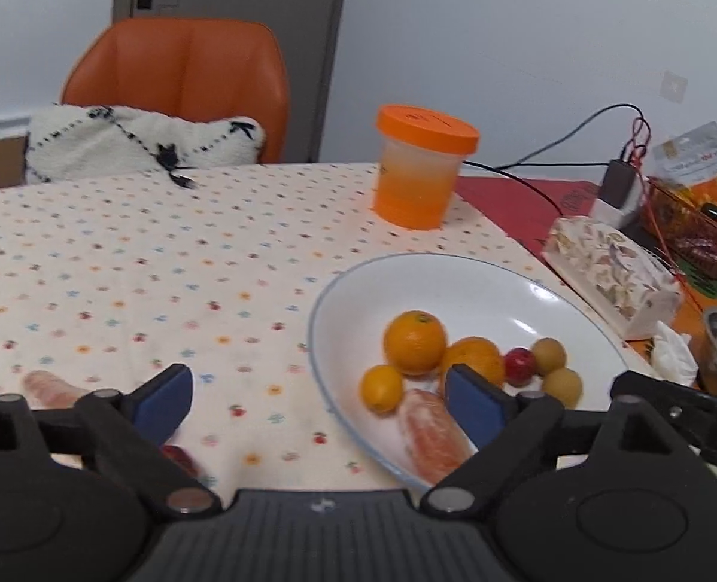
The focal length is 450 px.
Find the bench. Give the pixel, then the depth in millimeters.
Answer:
(87, 253), 304 millimeters

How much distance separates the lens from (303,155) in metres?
1.872

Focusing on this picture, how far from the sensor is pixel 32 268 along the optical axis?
0.895ft

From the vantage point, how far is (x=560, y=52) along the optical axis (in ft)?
2.711

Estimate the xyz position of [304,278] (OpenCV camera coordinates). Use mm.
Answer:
(-41, -9, 335)

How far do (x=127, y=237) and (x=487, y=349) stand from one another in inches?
11.39

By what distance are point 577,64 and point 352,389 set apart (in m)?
0.923

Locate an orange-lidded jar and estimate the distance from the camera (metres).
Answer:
[419, 167], 0.405 metres

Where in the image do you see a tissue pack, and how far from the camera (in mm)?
(611, 277), 357 mm

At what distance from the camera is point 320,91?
1.724 m

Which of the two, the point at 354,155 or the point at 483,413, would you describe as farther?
the point at 354,155

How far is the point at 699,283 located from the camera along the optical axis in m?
0.517

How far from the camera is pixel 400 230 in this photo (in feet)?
1.430

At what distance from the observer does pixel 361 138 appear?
1588 mm

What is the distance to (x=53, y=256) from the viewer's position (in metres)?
0.290

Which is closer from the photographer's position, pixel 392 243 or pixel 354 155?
pixel 392 243

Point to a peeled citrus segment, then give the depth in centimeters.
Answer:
(431, 436), 19.7 centimeters

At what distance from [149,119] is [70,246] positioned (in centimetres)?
51.5

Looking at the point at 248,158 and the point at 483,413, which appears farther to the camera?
the point at 248,158

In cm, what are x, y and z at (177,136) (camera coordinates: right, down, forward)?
(-33.0, -28.3, 73.5)

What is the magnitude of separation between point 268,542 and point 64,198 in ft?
1.438
